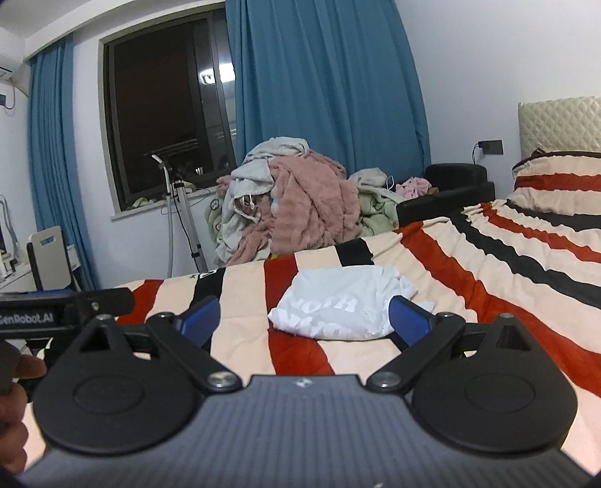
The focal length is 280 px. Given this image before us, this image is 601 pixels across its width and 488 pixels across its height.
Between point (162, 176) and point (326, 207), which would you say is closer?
point (326, 207)

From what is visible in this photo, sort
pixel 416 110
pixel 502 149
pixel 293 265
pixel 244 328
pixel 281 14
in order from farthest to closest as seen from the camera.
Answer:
1. pixel 416 110
2. pixel 281 14
3. pixel 502 149
4. pixel 293 265
5. pixel 244 328

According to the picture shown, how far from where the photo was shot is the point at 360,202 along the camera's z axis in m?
1.39

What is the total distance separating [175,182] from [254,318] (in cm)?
117.9

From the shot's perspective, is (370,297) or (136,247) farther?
(136,247)

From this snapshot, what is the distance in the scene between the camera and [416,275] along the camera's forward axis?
1.902 ft

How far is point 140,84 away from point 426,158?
2198 mm

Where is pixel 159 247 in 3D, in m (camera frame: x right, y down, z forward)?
(-0.988, 0.096, 1.704)

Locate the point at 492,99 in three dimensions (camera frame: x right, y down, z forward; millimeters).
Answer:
(1038, -742, 1156)

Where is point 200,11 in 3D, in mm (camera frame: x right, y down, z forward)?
(-781, -1648, 1461)

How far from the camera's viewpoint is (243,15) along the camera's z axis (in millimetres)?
1439

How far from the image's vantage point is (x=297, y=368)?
0.38 metres

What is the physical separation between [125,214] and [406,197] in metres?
1.81

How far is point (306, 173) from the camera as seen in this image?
51.38 inches

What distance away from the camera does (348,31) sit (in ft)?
5.19

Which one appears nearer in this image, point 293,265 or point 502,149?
point 293,265

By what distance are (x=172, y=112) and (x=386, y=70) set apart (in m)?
1.55

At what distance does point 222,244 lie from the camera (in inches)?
55.16

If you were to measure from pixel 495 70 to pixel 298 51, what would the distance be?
124.6 centimetres

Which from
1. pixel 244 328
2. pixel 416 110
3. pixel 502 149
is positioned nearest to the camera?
pixel 244 328

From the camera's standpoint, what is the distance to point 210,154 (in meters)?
1.81

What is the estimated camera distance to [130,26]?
130.6 cm

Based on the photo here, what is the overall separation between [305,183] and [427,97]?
1240 millimetres
